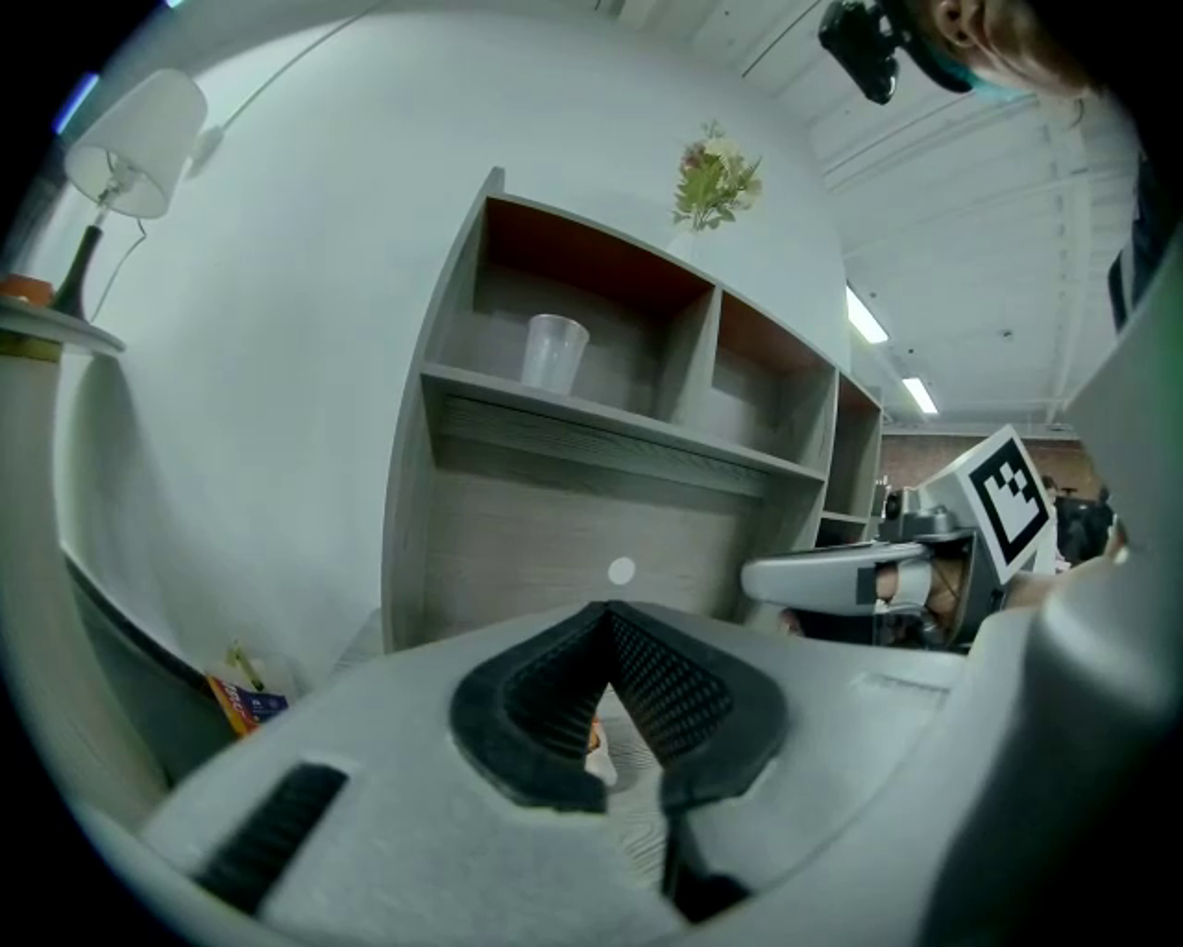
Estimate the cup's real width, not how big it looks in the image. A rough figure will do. 6 centimetres
